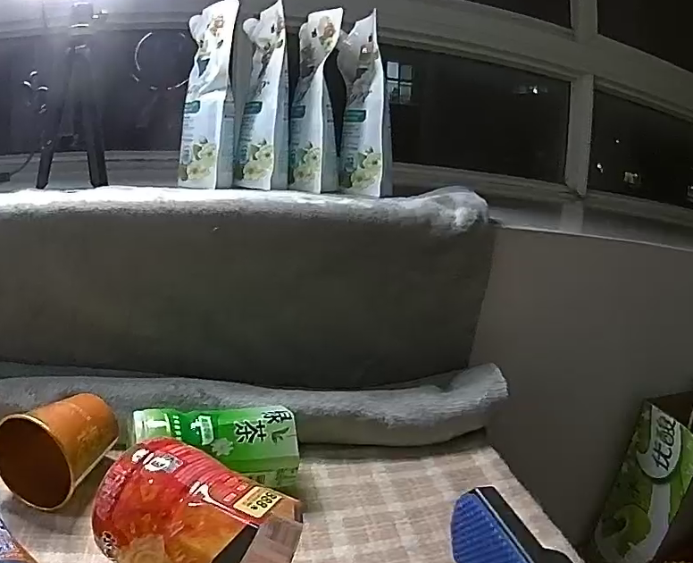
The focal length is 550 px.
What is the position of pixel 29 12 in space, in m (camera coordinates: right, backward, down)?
(-0.657, -0.968, -0.622)

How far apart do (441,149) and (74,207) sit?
1.064 metres

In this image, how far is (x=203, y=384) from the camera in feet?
1.442

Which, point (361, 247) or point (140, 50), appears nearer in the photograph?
point (361, 247)

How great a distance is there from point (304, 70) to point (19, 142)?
0.839 metres

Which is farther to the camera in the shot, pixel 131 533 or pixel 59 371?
pixel 59 371

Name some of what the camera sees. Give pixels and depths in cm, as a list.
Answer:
- red-orange cup (196, 541): 23.9 cm
- grey rolled blanket (111, 398): 41.0 cm
- green tea carton (227, 438): 35.8 cm

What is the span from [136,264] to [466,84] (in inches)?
43.63

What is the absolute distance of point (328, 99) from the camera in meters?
0.619

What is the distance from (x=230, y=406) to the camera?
0.427 m

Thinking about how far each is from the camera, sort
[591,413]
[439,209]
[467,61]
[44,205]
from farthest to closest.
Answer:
1. [467,61]
2. [591,413]
3. [439,209]
4. [44,205]

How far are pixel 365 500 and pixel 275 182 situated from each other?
14.94 inches

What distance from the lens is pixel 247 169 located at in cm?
62.8

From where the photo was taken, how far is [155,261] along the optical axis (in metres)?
0.441

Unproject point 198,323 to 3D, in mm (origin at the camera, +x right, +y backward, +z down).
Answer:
(-127, -463, 35)

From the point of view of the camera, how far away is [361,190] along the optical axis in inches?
25.94

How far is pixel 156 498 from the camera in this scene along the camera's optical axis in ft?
0.829

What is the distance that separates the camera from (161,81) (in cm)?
113.6
